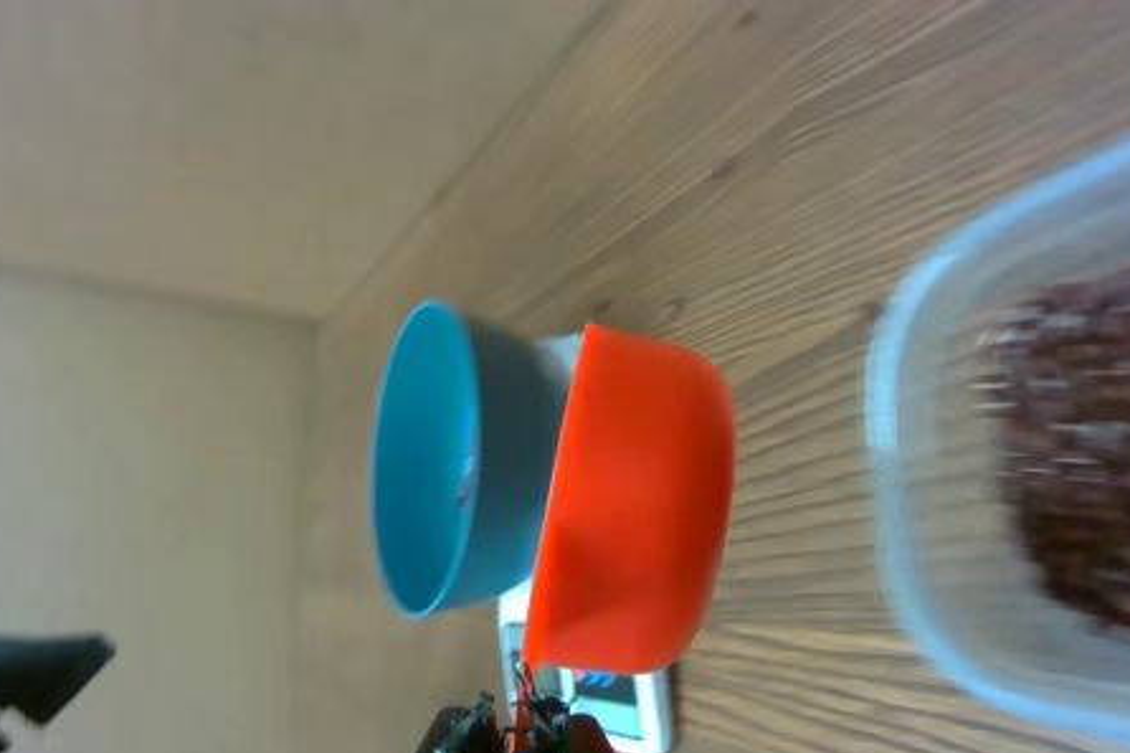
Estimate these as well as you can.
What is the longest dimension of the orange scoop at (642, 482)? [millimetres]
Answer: 57 millimetres
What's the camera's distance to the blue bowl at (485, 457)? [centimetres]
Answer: 36.4 centimetres
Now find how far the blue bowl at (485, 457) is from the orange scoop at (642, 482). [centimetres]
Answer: 23.8 centimetres
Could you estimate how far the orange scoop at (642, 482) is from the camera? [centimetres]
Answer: 13.0 centimetres
